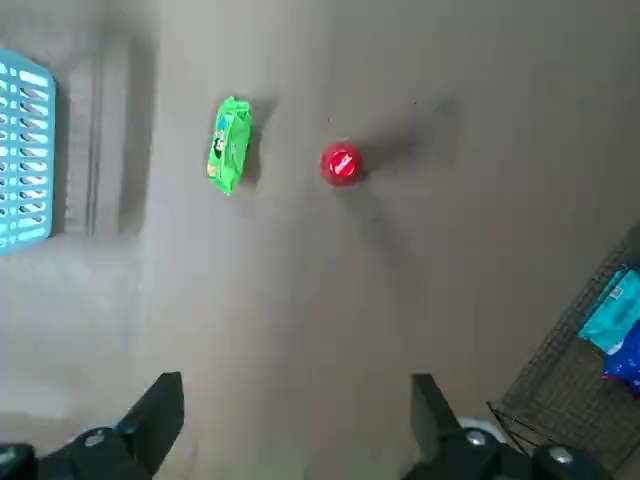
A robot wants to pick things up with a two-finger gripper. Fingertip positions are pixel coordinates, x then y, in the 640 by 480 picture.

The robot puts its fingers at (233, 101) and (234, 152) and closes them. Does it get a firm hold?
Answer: No

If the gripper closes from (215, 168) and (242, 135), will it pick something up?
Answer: No

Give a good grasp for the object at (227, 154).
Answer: [[208, 145], [249, 158]]

